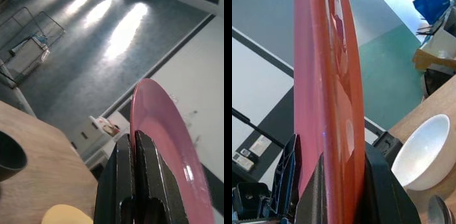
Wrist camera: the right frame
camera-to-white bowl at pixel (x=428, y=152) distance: 48.8 cm.
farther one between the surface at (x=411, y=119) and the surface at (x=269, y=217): The surface at (x=411, y=119).
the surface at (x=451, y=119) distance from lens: 52.1 cm.
